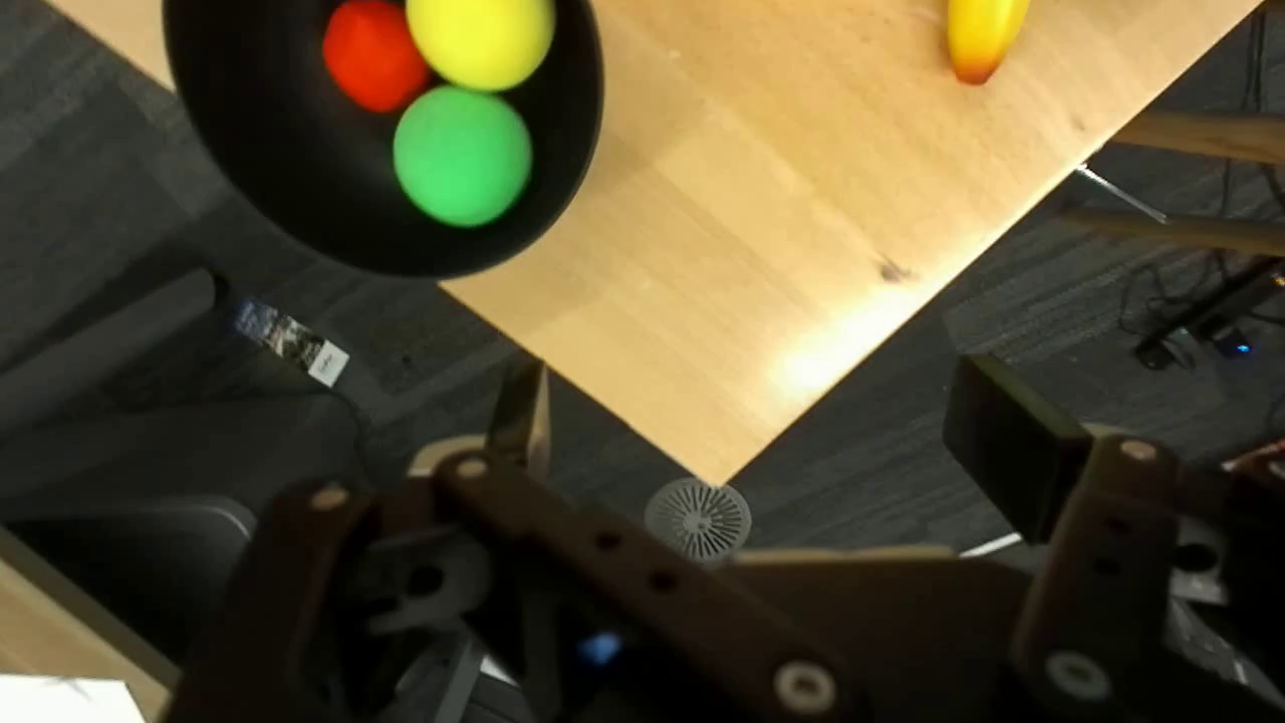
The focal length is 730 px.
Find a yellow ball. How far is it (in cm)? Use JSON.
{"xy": [482, 39], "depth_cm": 28.8}
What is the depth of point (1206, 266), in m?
1.18
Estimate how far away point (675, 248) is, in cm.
37.8
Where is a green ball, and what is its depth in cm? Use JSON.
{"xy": [461, 156], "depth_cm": 30.9}
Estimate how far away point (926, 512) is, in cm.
139.9
